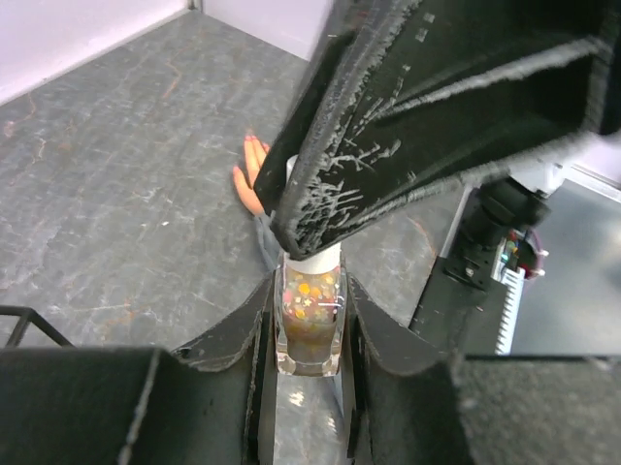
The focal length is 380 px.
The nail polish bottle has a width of 0.8 inches.
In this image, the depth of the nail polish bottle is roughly 4.2 inches.
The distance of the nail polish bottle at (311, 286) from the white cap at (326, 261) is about 0.3 inches.
